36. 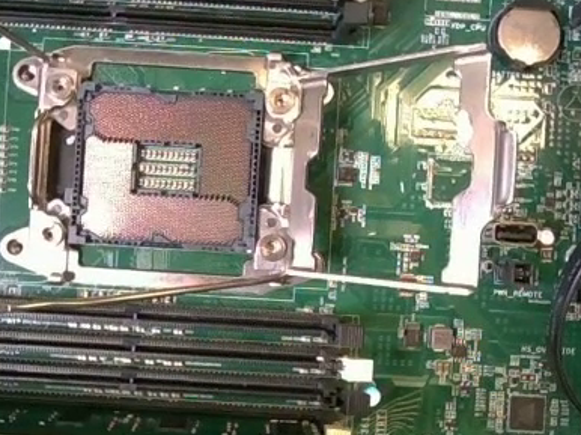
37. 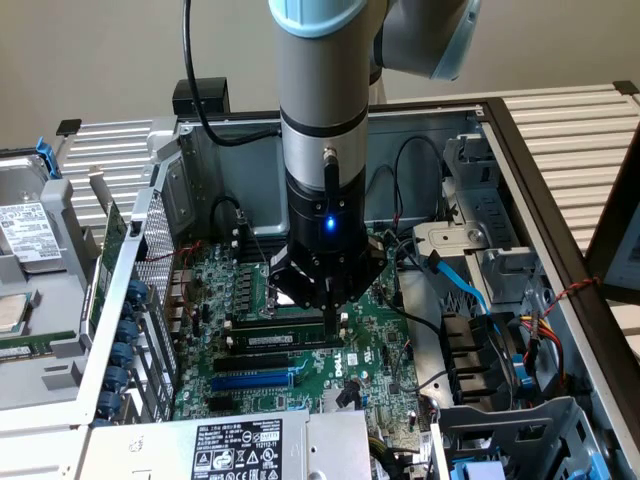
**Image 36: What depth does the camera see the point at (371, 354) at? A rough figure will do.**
Approximately 19 cm

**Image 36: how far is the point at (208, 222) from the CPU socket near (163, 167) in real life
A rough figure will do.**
Approximately 2 cm

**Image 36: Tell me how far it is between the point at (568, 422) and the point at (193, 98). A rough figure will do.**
Approximately 16 cm

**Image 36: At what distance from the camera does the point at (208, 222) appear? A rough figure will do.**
Approximately 19 cm

